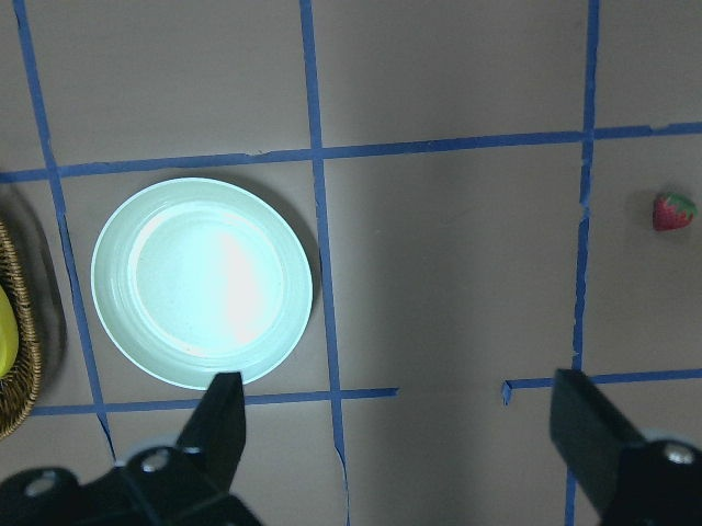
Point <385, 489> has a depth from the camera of 0.54 metres.
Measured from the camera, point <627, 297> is 0.49 metres away.
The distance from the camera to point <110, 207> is 0.46 metres.
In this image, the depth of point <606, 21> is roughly 0.42 metres.
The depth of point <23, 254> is 0.47 metres.
